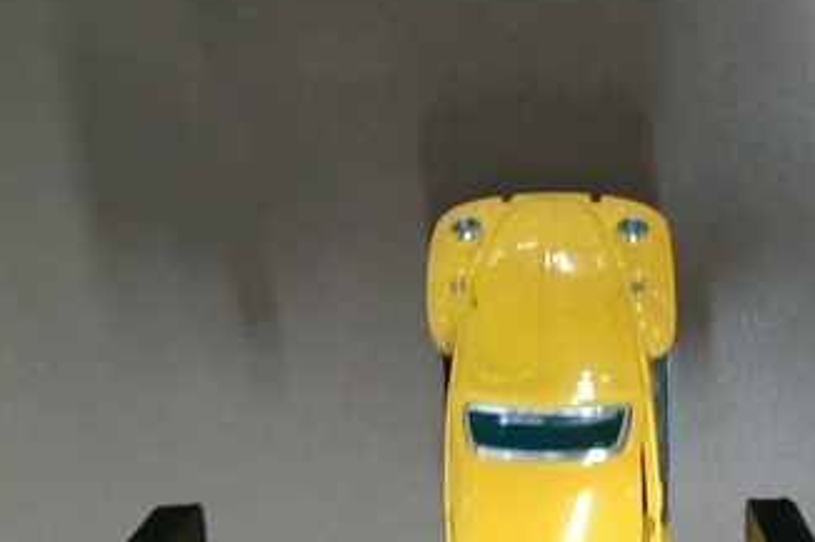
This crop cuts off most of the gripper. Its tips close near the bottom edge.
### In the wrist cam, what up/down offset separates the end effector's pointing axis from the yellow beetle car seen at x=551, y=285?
Around 4.2 cm up, I think.

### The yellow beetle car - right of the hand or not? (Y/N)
Y

